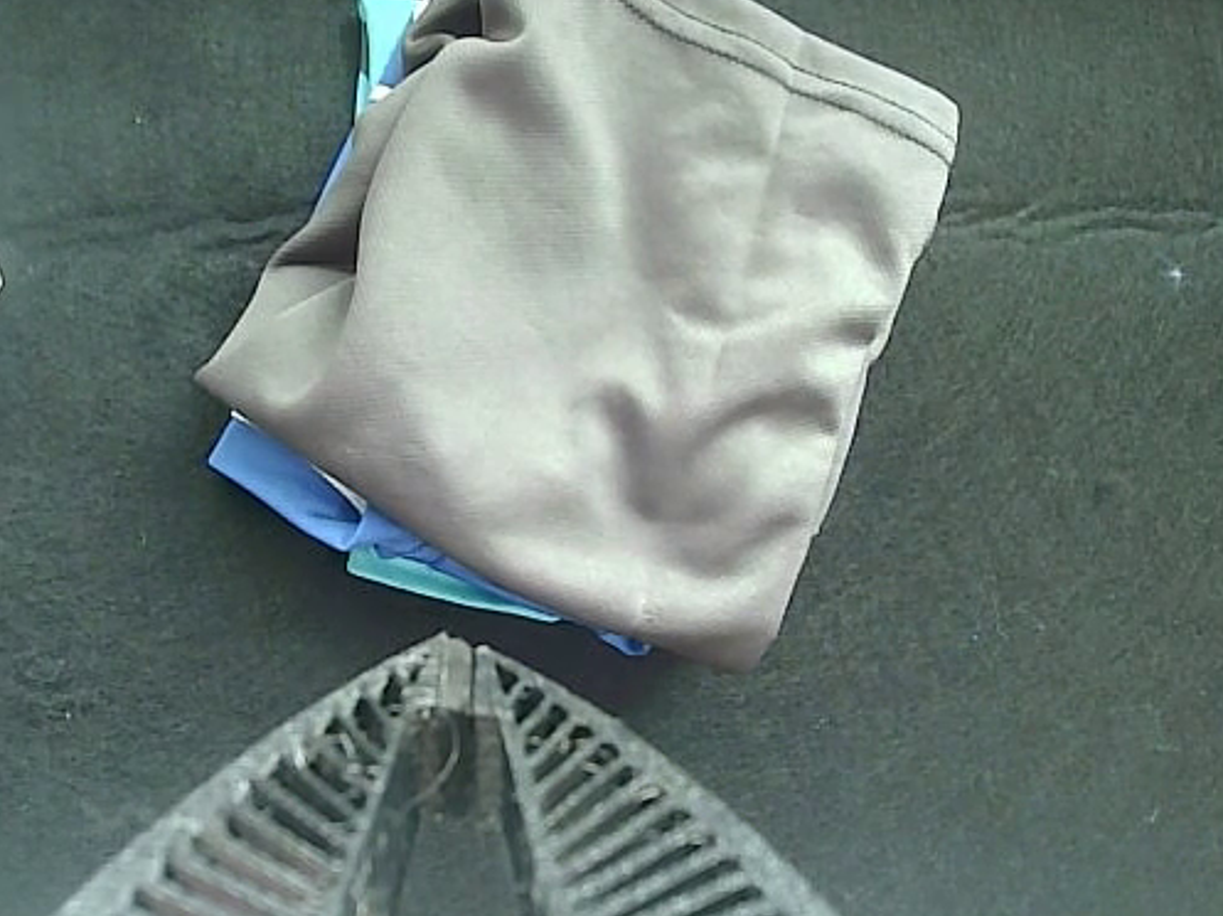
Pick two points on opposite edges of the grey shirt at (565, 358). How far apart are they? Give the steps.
Actual span ≈ 17.1 cm
Edges: (457, 558), (757, 6)
Span in the image = sqrt((757 - 457)^2 + (558 - 6)^2) = 628 px
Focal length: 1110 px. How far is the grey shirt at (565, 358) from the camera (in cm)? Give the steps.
Depth = focal length * actual span / span in the image = 1110 * 17.1 / 628 = 30.2 cm
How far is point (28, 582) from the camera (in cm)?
29.4
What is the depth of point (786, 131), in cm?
30.0
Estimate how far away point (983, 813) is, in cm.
38.0
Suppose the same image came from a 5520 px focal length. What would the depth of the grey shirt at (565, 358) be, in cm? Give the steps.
Depth = focal length * actual span / span in the image = 5520 * 17.1 / 628 = 150.3 cm
